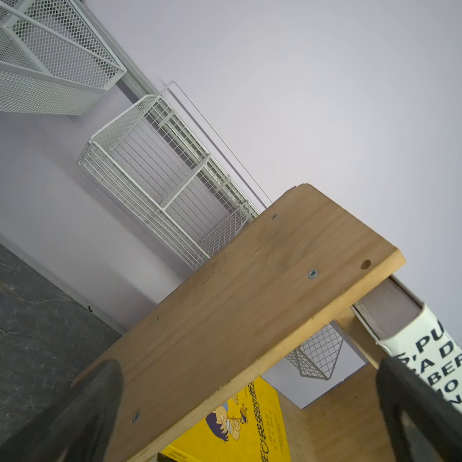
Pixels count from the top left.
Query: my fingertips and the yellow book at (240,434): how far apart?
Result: 275 mm
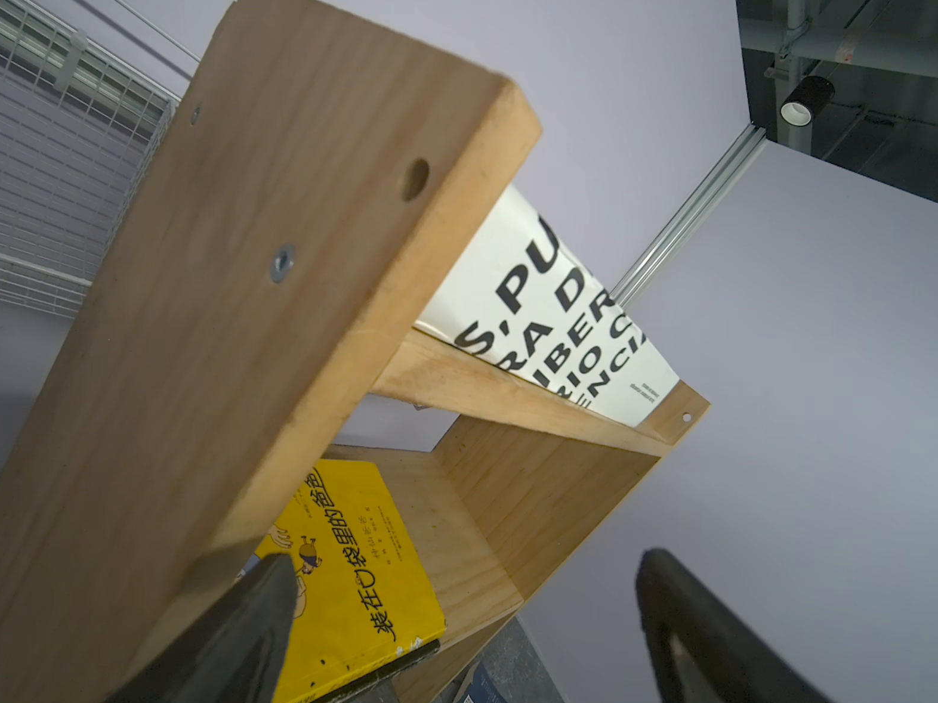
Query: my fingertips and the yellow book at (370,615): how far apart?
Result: 208 mm
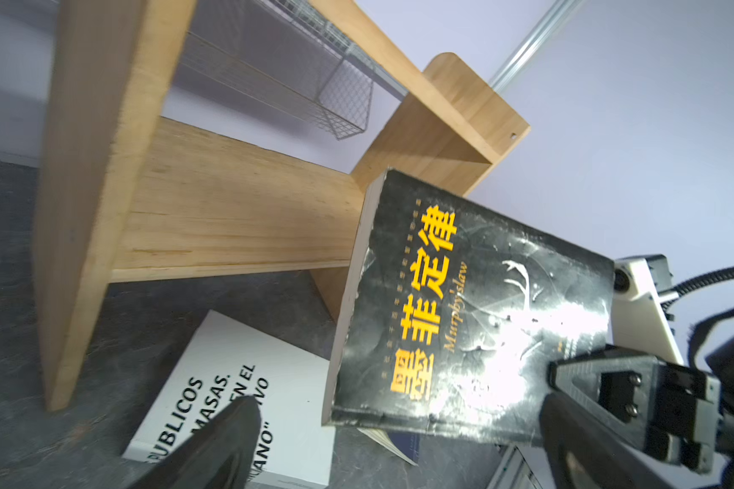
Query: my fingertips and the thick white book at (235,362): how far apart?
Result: 365 mm
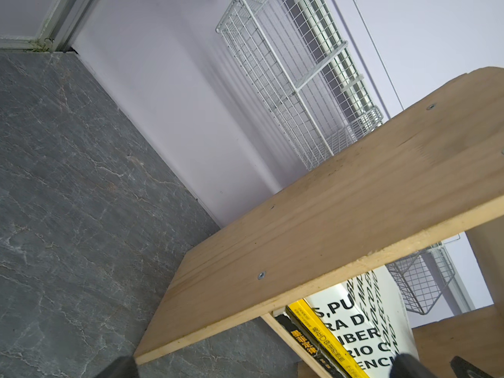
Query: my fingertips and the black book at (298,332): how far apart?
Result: 161 mm
